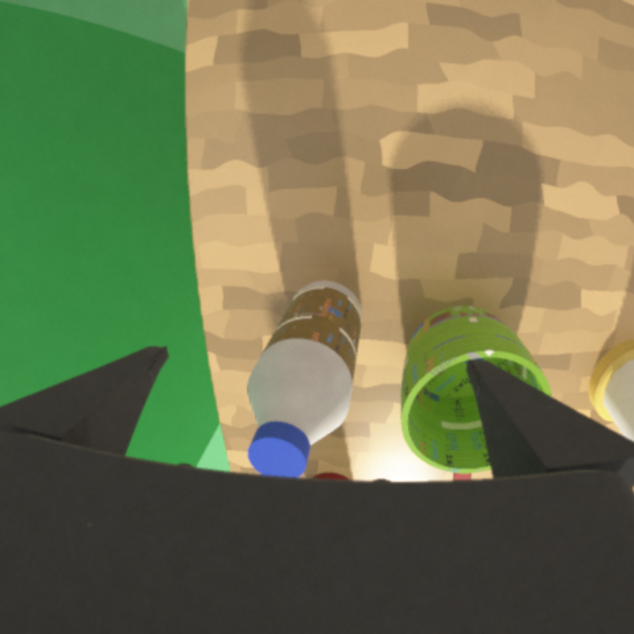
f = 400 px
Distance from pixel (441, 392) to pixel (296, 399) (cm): 19.7 cm
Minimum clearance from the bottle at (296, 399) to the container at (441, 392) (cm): 3.8 cm
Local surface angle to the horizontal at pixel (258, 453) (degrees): 0°
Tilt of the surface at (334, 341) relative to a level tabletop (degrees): 90°
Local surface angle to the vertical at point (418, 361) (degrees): 2°
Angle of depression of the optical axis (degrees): 64°
